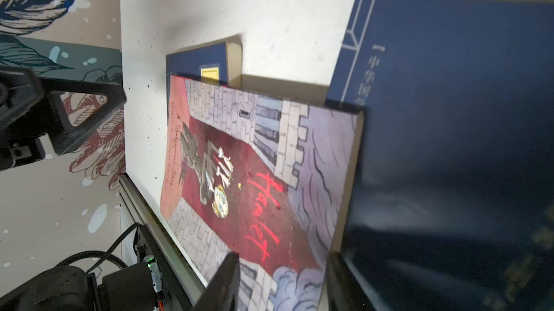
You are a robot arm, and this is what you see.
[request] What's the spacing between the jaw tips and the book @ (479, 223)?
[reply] approximately 6.9 cm
